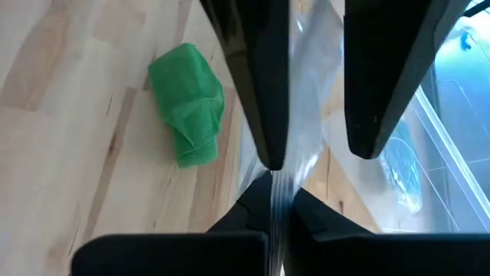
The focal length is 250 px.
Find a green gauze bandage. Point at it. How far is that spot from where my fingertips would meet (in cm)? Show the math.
Where the fingertips would meet: pixel (273, 181), depth ≈ 10.9 cm
Green gauze bandage: pixel (187, 88), depth ≈ 23.4 cm
Forward = object depth − fingertip depth = 23.4 − 10.9 = 12.5 cm
Right of the fingertips ≈ -6.8 cm
Down from the fingertips ≈ -6.6 cm
Distance = √(forward² + right² + down²) = √(12.5² + (-6.8)² + (-6.6)²) = 15.7 cm
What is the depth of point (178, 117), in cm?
22.7
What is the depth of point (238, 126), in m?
0.293
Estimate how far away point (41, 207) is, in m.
0.200
